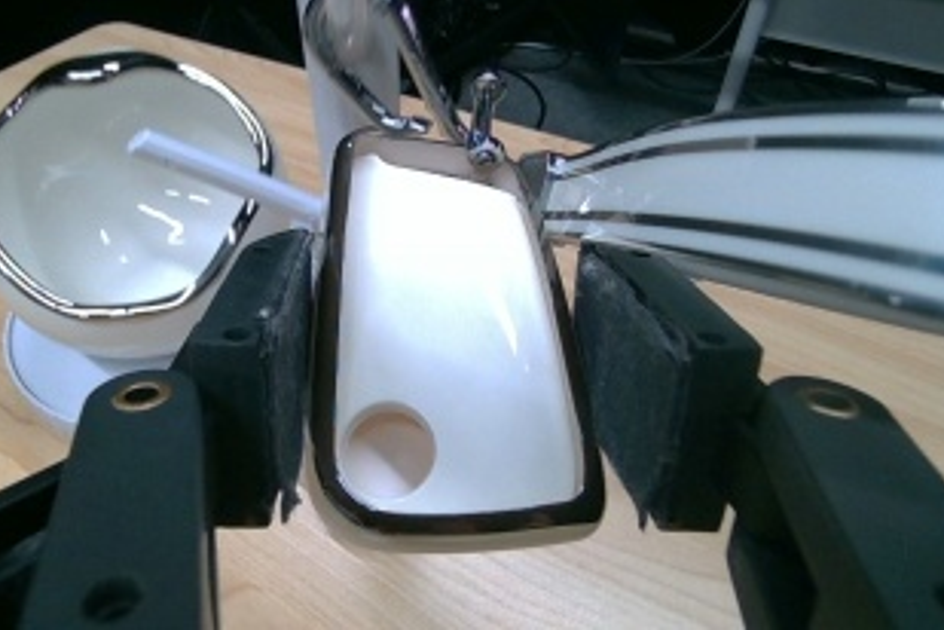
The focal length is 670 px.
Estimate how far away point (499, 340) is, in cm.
9.5
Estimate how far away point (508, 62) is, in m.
1.913
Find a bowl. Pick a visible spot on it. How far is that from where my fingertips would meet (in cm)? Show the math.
Where the fingertips would meet: pixel (442, 301), depth ≈ 11.2 cm
Bowl: pixel (108, 233), depth ≈ 32.3 cm
Forward = object depth − fingertip depth = 32.3 − 11.2 = 21.1 cm
Right of the fingertips ≈ -14.6 cm
Down from the fingertips ≈ -2.0 cm
Distance = √(forward² + right² + down²) = √(21.1² + (-14.6)² + (-2.0)²) = 25.7 cm
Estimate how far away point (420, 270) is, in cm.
10.3
